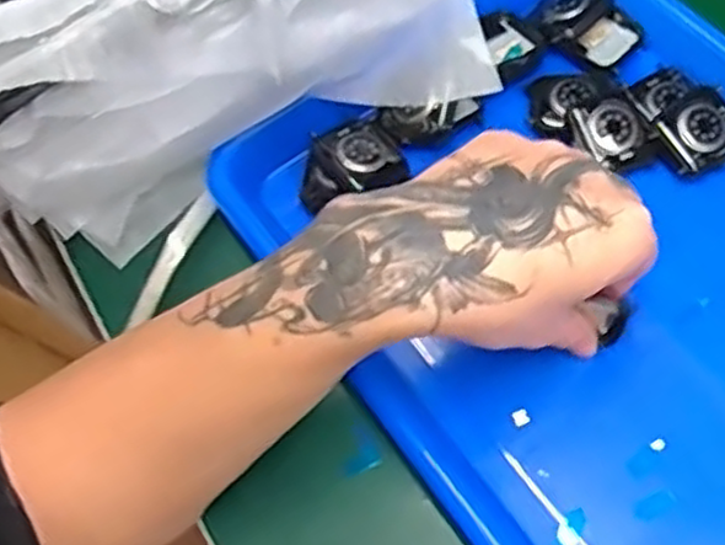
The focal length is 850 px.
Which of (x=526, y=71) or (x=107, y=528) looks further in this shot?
(x=526, y=71)

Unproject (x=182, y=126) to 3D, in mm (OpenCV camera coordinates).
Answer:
(-81, -67, 401)

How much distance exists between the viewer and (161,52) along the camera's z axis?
364 mm

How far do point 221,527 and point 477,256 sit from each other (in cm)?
17.5

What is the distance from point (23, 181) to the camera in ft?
1.283

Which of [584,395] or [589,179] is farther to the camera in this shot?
[584,395]

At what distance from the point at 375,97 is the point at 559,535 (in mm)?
222

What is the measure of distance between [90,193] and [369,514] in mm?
195

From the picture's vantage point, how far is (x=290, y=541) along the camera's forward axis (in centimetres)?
36.9

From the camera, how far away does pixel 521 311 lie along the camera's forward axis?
0.957 feet

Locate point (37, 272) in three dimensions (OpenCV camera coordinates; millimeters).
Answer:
(-255, -1, 713)

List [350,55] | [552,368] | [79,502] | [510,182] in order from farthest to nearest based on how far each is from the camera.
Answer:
[350,55], [552,368], [79,502], [510,182]

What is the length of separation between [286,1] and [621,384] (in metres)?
0.219

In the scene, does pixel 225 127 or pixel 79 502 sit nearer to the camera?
pixel 79 502

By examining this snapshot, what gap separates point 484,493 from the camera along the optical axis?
1.152 ft

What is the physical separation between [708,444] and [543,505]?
2.95 inches

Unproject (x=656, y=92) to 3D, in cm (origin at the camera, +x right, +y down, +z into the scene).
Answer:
(14.8, -9.1, 41.2)

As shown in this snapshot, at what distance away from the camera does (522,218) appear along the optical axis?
28.7 centimetres

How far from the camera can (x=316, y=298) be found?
0.288 metres

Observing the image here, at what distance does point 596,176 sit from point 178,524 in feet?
0.699

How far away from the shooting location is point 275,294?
29.5 centimetres

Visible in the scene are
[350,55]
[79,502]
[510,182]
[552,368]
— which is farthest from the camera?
[350,55]

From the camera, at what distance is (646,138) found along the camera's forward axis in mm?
399
